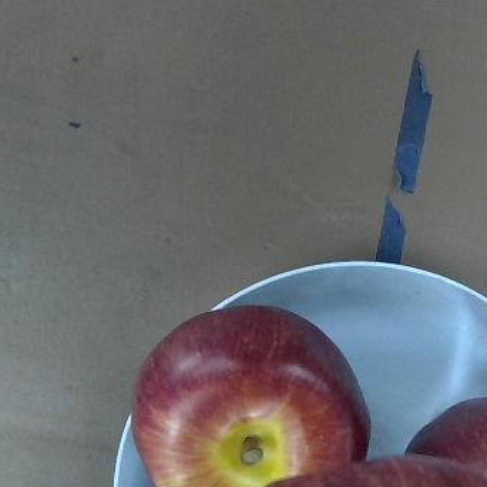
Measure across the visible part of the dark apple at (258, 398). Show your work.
Physical span ≈ 6.8 cm
Edge pixels: (145, 463), (340, 352)
Span in the image = sqrt((340 - 145)^2 + (463 - 352)^2) = 224 px
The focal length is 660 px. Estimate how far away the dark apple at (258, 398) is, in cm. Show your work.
Depth = focal length * physical span / span in the image = 660 * 6.8 / 224 = 20.0 cm
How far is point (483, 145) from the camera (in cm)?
25.6
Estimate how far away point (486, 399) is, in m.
0.231
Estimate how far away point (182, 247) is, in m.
0.255
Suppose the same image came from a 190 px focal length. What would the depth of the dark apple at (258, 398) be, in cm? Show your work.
Depth = focal length * physical span / span in the image = 190 * 6.8 / 224 = 5.8 cm
